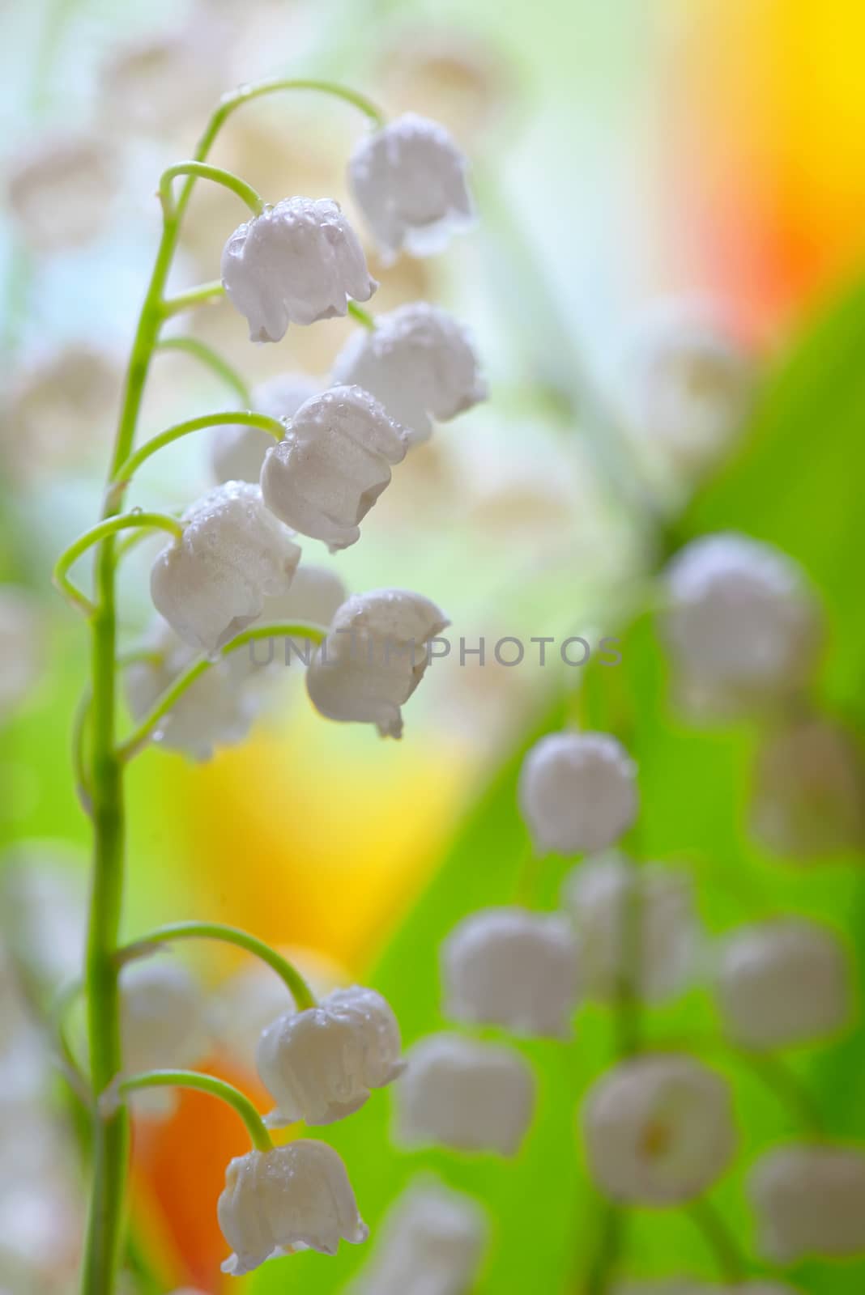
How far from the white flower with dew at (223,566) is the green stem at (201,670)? Around 8 mm.
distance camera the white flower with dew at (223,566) Looks like 92 mm.
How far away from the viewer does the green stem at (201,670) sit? Its depth is about 98 mm.
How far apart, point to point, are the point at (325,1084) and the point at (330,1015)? It's about 3 mm.
